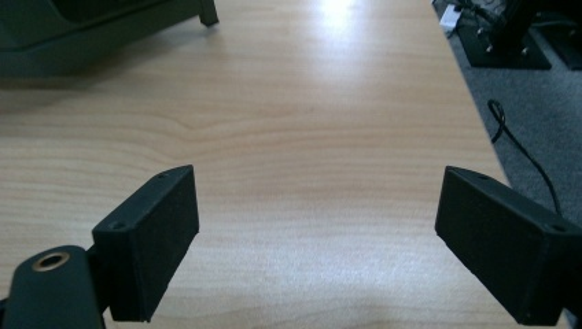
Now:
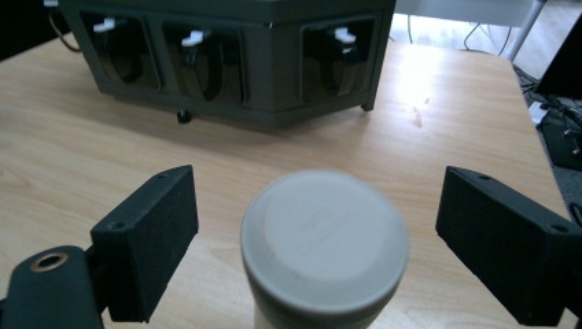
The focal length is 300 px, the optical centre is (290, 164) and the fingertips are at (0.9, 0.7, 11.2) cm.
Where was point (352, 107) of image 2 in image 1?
[182, 23]
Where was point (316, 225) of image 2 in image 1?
out of view
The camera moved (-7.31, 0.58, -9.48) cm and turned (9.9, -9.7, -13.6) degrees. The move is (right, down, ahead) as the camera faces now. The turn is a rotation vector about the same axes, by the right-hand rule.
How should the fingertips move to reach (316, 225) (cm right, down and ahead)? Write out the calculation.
In image 1: out of view, so can't triangulate
Depth by eye ~ 9.1 cm
Right of the camera = (x - centre x) * depth / focal length = (316 - 290) * 9.1 / 300 = 0.8 cm
Down from the camera = (y - centre y) * depth / focal length = (225 - 164) * 9.1 / 300 = 1.9 cm
From the fingertips = (right, down, depth) - fingertips = (0.8, 1.9, 9.1) - (0.9, 0.7, 11.2) = (-0.1, 1.2, -2.1) cm
Between the fingers? yes
